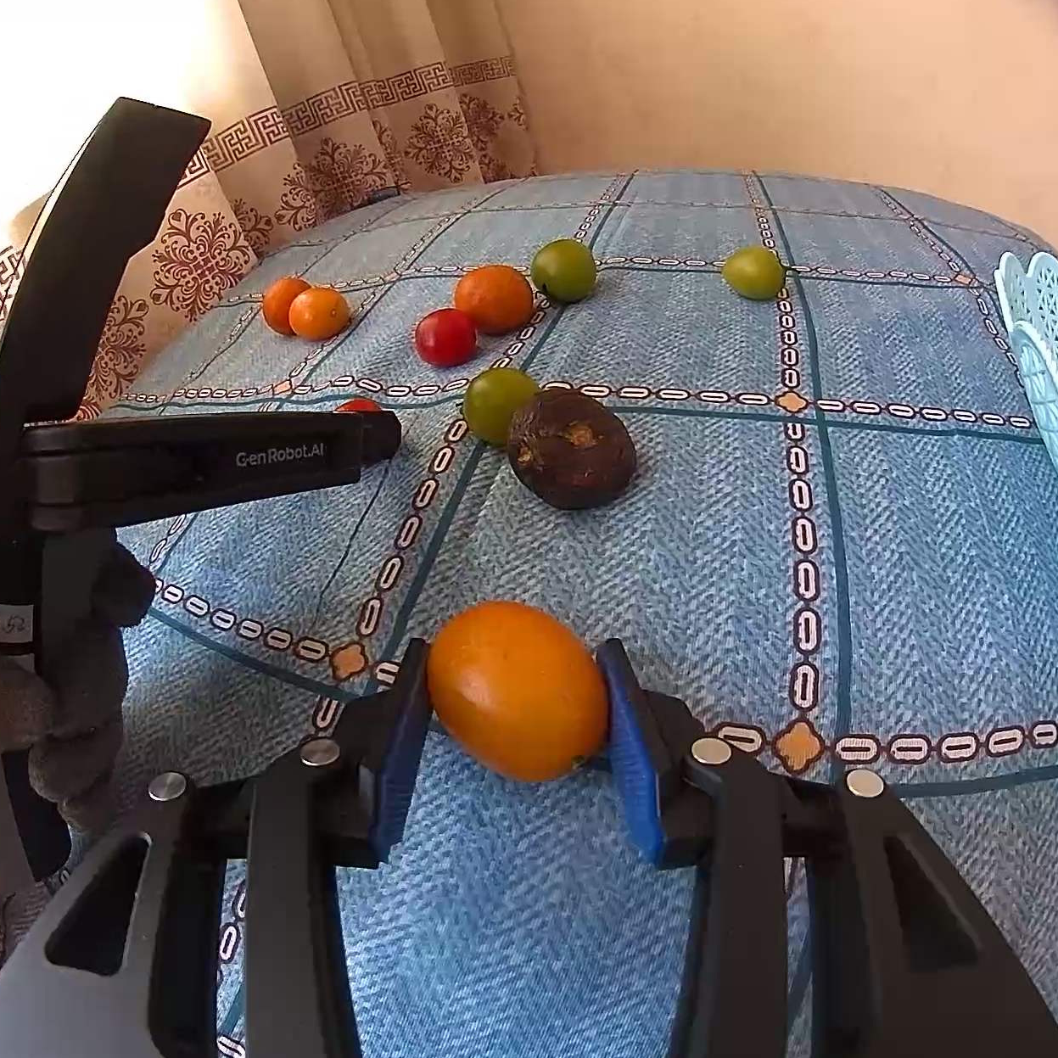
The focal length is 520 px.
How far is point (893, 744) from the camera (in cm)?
9.5
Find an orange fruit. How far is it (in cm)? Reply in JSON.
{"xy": [517, 690], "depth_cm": 10.0}
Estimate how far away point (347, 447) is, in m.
0.13
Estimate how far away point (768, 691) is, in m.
0.12
